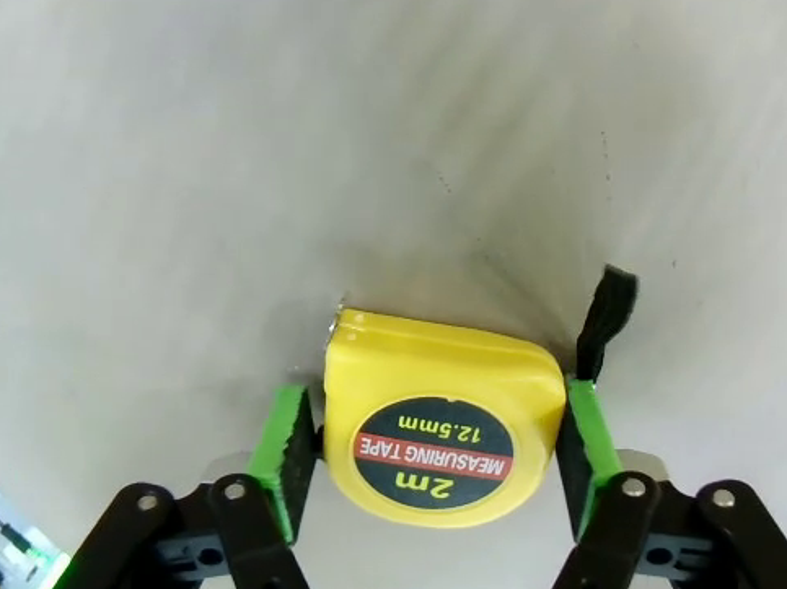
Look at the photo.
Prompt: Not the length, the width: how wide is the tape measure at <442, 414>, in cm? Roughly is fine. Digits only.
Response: 5

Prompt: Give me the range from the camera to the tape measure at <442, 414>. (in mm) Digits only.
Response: 131

